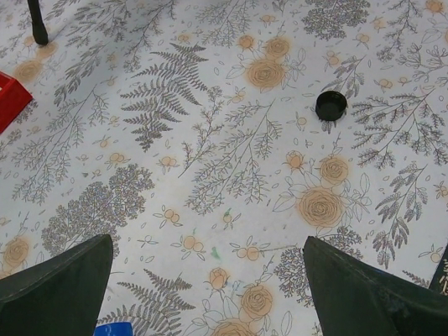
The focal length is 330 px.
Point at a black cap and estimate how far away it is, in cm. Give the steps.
Pixel: (330, 105)
Opposite edges: (315, 105), (346, 105)
Span in pixels = 346 − 315 = 31 px
Real span ≈ 3.1 cm
Distance from the camera = focal length × real span / span in pixels = 330 × 3.1 / 31 = 33.0 cm
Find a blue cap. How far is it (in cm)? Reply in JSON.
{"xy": [111, 335], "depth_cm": 24.9}
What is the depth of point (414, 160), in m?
0.31
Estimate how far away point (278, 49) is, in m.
0.39
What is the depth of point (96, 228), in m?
0.33
